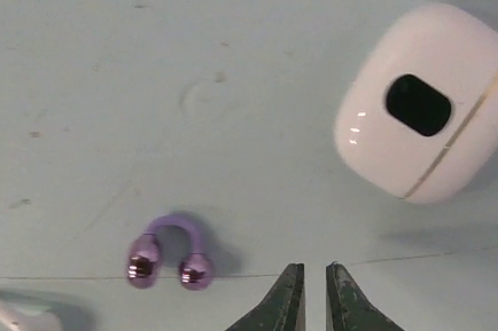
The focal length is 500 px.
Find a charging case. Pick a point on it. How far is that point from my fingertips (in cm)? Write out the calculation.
Where the fingertips would meet: at (314, 273), depth ≈ 14.9 cm
Charging case: at (438, 91), depth ≈ 13.0 cm
Forward = object depth − fingertip depth = 13.0 − 14.9 = -1.9 cm
Right of the fingertips ≈ 3.3 cm
Down from the fingertips ≈ -5.0 cm
Straight-line distance = √(forward² + right² + down²) = √((-1.9)² + 3.3² + (-5.0)²) = 6.3 cm
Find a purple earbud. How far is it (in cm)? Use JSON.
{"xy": [145, 249], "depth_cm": 16.3}
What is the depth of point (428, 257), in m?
0.176
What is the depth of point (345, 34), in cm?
14.6
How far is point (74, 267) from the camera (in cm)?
17.8
